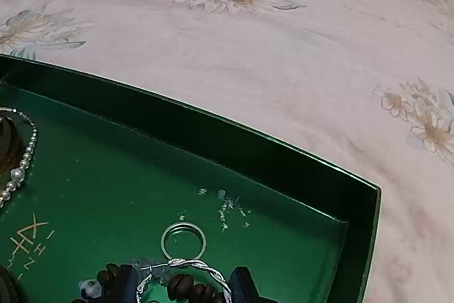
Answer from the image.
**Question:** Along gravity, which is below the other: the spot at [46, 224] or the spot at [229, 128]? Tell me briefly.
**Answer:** The one that's lower is the spot at [46, 224].

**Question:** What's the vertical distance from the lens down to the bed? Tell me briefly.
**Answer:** The camera is 12.6 centimeters above the bed.

